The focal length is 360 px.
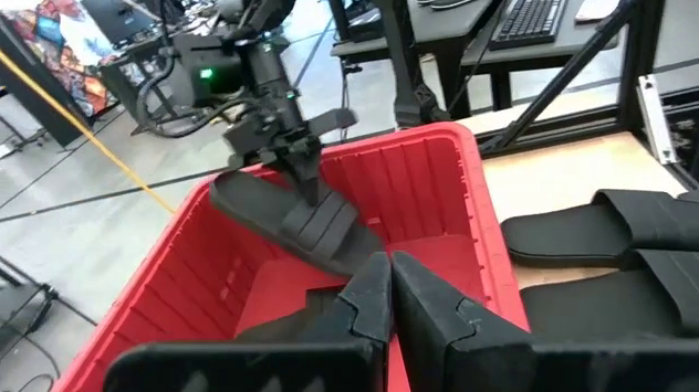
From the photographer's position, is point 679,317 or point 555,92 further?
point 555,92

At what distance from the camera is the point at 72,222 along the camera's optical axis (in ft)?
10.48

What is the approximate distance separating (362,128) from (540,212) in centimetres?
236.8

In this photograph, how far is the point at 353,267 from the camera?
0.48 m

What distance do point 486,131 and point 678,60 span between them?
2730 mm

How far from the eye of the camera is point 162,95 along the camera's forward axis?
436.7cm

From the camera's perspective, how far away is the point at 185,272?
0.51 metres

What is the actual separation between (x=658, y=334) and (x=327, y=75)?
4.00 metres

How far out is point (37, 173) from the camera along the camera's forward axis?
460.6cm

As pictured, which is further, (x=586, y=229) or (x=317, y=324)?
(x=586, y=229)

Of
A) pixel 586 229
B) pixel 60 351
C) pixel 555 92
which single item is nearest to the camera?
pixel 586 229

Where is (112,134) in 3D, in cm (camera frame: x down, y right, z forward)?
(-87.8, -336.2, 508.0)

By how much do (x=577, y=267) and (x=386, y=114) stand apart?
2565 millimetres

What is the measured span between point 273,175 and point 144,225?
2.68 meters

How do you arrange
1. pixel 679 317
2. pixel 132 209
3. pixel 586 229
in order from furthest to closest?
pixel 132 209
pixel 586 229
pixel 679 317

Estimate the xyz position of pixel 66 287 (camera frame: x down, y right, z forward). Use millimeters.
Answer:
(625, -1923, 2424)

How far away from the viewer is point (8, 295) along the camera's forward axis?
7.588 feet

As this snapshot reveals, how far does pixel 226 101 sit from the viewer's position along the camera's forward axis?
43.5cm

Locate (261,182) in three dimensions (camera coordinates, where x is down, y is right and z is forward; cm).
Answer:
(-1.8, -11.9, 48.9)

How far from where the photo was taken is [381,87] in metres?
3.38

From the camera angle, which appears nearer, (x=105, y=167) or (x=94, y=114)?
(x=105, y=167)

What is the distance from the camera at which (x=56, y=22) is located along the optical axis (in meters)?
5.03

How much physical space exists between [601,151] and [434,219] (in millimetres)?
353
